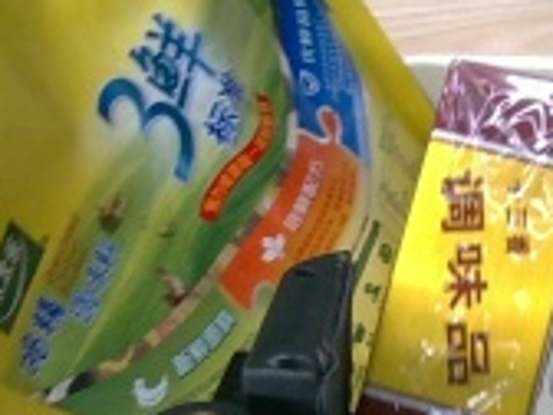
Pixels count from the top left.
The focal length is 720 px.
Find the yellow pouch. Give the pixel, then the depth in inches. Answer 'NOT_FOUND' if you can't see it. (116, 159), 6 inches
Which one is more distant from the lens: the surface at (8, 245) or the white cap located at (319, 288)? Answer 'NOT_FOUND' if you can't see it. NOT_FOUND
